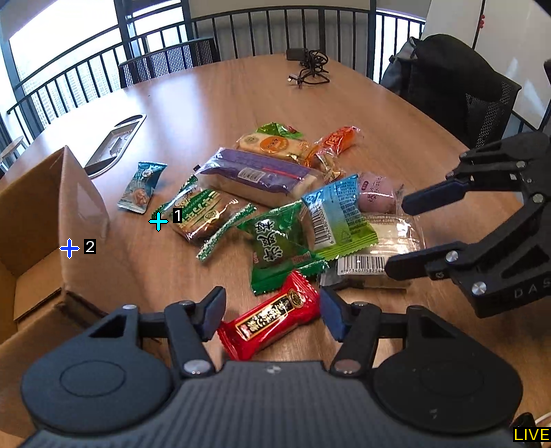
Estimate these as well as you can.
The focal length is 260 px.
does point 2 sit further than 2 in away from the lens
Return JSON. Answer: {"value": true}
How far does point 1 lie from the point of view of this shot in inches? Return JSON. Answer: {"value_in": 9.0}
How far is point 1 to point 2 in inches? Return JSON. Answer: {"value_in": 5.5}
